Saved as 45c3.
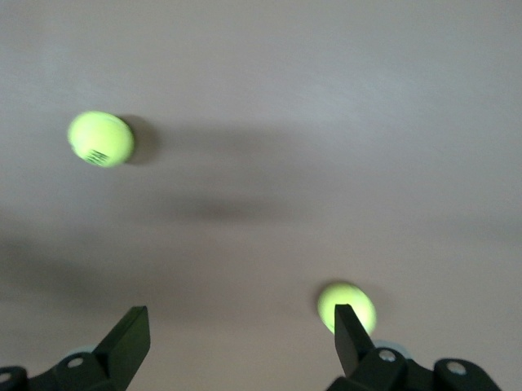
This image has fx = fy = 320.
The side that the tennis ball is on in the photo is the left.
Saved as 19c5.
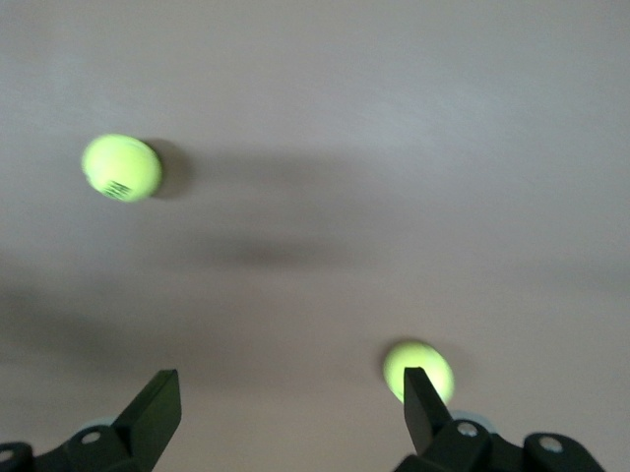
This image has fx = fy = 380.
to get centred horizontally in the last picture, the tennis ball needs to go right.
